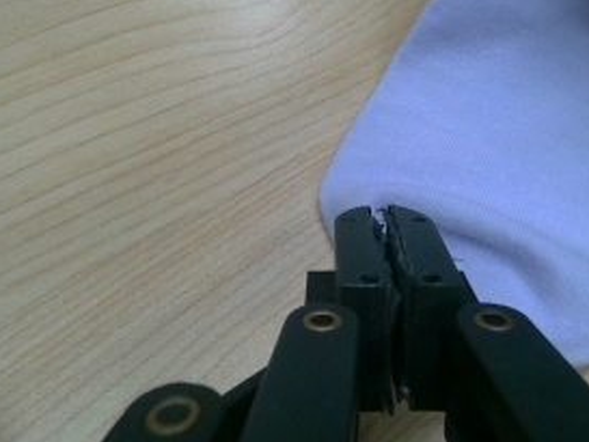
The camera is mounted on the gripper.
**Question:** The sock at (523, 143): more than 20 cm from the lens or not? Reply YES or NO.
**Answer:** NO

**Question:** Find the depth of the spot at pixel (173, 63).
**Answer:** 14.7 cm

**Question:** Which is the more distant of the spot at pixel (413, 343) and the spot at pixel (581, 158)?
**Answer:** the spot at pixel (581, 158)

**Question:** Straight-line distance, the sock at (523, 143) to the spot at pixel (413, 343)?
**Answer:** 7.6 cm

